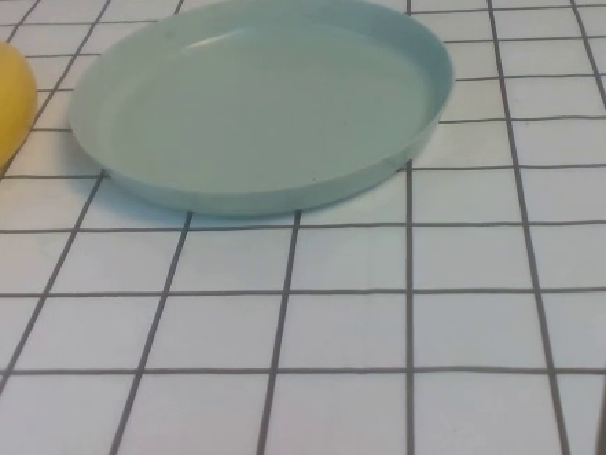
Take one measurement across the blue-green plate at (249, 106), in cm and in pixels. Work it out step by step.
True size ~ 18.1 cm
Edges: (71, 123), (451, 88)
Apparent size = sqrt((451 - 71)**2 + (123 - 88)**2) = 382 px
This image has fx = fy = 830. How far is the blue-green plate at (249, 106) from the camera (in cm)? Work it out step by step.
Depth = focal length * true size / apparent size = 830 * 18.1 / 382 = 39.3 cm
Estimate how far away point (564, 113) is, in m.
0.41
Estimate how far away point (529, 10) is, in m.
0.49
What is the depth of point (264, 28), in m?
0.48
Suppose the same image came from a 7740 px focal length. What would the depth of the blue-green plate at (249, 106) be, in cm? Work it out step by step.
Depth = focal length * true size / apparent size = 7740 * 18.1 / 382 = 366.7 cm
